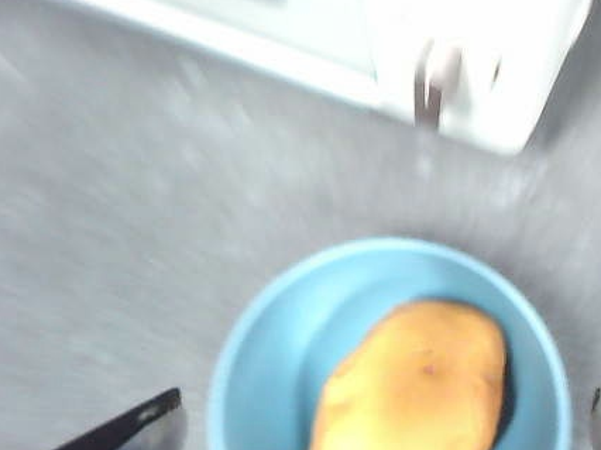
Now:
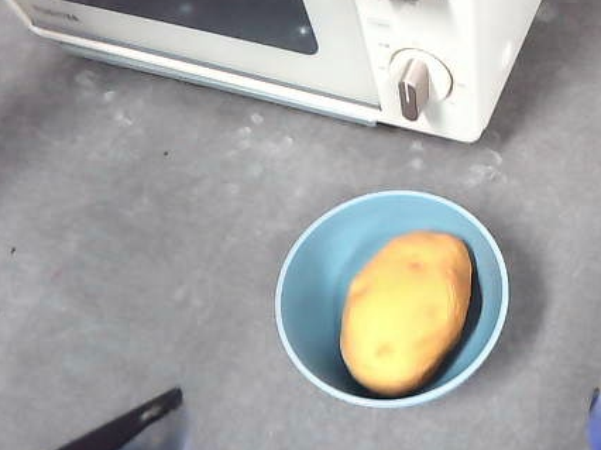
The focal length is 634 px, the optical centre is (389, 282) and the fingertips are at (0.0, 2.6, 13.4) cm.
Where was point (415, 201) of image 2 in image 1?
[427, 255]
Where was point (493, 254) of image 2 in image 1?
[540, 348]
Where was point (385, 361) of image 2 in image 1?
out of view
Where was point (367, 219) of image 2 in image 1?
[352, 273]
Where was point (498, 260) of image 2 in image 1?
[549, 357]
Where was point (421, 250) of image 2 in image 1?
[436, 344]
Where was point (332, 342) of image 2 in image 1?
out of view
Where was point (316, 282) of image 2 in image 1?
[274, 362]
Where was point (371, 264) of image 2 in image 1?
[359, 356]
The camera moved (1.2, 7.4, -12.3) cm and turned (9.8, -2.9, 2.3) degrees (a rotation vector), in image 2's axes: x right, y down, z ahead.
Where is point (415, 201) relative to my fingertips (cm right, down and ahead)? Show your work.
Same point in image 1: (427, 255)
Lens distortion: small
Corrected for the turn = (427, 255) rotated by (-9.8, 2.9, -2.3) degrees = (461, 362)
Disparity in y = 362 - 201 = 161 px
Pixels from centre = 362 - 282 = 80 px
Depth = (focal length · move down - pixels from centre · move ahead) / disparity = (634 · 7.4 - 80 · (-12.3)) / 161 = (4691.6 - (-984)) / 161 = 5675.6 / 161 = 35.3 cm
Right of the camera = (x - centre x) · depth / focal length = (415 - 389) · 35.3 / 634 = 1.4 cm
Down from the camera = (y - centre y) · depth / focal length = (201 - 282) · 35.3 / 634 = -4.5 cm
From the fingertips = (right, down, depth) - fingertips = (1.4, -4.5, 35.3) - (0.0, 2.6, 13.4) = (1.4, -7.1, 21.9) cm
Would the fingertips close on that exact spot? no
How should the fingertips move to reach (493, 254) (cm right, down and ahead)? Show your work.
Same point in image 1: (540, 348)
Lens distortion: small
Corrected for the turn = (540, 348) rotated by (-9.8, 2.9, -2.3) degrees = (585, 455)
Disparity in y = 455 - 254 = 201 px
Pixels from centre = 455 - 282 = 173 px
Depth = (focal length · move down - pixels from centre · move ahead) / disparity = (634 · 7.4 - 173 · (-12.3)) / 201 = (4691.6 - (-2127.9)) / 201 = 6819.5 / 201 = 33.9 cm
Right of the camera = (x - centre x) · depth / focal length = (493 - 389) · 33.9 / 634 = 5.6 cm
Down from the camera = (y - centre y) · depth / focal length = (254 - 282) · 33.9 / 634 = -1.5 cm
From the fingertips = (right, down, depth) - fingertips = (5.6, -1.5, 33.9) - (0.0, 2.6, 13.4) = (5.6, -4.1, 20.5) cm
Would the fingertips close on that exact spot? no
